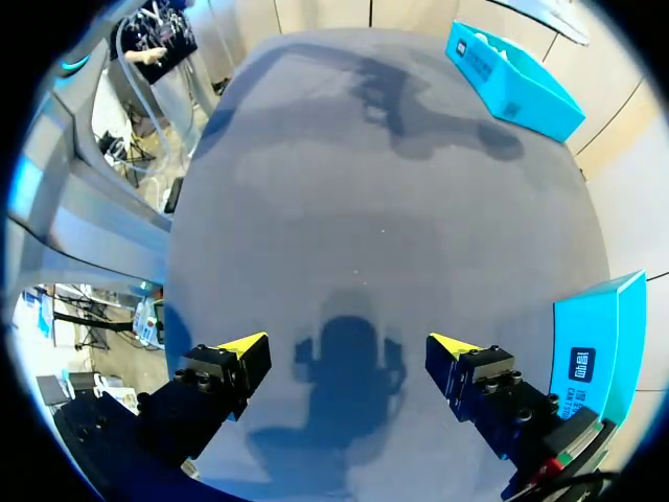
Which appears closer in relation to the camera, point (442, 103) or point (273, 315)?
point (273, 315)

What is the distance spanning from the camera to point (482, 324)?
24.6cm

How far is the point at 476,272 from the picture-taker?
263mm

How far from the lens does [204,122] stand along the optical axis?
1.29 metres

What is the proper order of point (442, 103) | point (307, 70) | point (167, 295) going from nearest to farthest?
point (167, 295) → point (442, 103) → point (307, 70)

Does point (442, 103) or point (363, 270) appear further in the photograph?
point (442, 103)

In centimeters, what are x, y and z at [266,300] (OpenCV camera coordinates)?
(-10.4, 5.5, 25.9)

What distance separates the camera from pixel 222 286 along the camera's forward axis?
0.866ft

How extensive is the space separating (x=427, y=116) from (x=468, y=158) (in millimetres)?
114

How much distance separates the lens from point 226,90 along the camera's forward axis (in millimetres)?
380

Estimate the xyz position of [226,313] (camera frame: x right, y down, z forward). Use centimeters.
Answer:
(-16.4, 7.5, 25.5)

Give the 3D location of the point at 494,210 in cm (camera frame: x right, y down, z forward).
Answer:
(22.8, -7.3, 28.4)

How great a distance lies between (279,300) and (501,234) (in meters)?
0.33

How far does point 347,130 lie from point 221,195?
0.759 feet

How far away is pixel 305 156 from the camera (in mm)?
310

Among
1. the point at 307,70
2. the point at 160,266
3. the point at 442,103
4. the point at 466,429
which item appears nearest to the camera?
the point at 466,429

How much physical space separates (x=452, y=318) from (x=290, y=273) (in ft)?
0.70

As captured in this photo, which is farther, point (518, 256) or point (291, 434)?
point (518, 256)

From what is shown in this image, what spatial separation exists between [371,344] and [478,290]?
15.8 centimetres

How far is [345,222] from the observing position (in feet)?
0.93

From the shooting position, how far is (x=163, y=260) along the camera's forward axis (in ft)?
1.72

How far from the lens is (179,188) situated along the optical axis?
76.0cm

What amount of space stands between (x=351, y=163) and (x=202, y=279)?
27.8 cm
